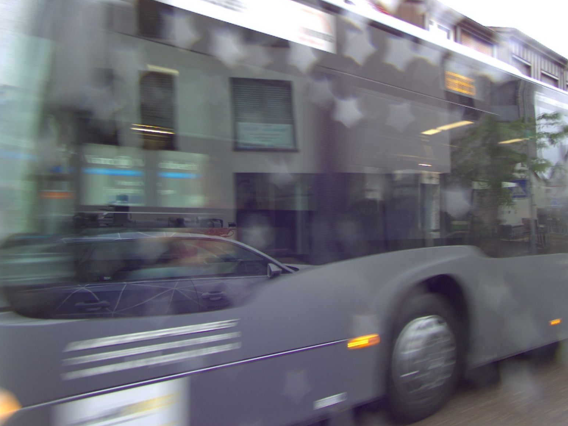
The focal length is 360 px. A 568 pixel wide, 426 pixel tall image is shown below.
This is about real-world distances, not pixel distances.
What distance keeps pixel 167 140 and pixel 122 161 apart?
25 centimetres

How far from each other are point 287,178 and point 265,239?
1.43 ft

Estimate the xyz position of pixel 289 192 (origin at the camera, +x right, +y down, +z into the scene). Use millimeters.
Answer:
(36, -125, 2298)

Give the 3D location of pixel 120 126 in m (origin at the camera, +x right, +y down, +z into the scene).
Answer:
(-0.71, -0.36, 1.60)

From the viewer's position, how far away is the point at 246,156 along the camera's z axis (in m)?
2.25

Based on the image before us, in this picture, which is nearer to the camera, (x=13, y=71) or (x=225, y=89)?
(x=13, y=71)

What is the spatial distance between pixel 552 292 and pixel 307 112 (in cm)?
326

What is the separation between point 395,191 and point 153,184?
1900 mm

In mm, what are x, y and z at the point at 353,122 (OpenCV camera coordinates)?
(888, -1103, 4570)

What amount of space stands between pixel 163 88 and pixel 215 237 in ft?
2.67

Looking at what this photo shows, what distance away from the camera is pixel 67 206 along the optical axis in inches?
60.6

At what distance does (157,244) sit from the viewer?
7.83 ft

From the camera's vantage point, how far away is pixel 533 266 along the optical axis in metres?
3.35

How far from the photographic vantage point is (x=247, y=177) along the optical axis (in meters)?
2.20

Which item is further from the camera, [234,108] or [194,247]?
[194,247]

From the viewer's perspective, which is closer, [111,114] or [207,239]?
[111,114]

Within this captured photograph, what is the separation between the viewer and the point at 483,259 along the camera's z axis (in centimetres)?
296

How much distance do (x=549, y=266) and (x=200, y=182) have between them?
3440 mm

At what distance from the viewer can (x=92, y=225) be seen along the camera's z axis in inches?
63.0

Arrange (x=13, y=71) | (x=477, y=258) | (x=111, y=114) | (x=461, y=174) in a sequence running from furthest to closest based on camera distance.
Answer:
(x=461, y=174)
(x=477, y=258)
(x=13, y=71)
(x=111, y=114)

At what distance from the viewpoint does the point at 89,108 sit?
60.3 inches

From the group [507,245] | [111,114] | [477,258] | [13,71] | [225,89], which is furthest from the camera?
[507,245]

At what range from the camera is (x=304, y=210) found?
7.24 feet
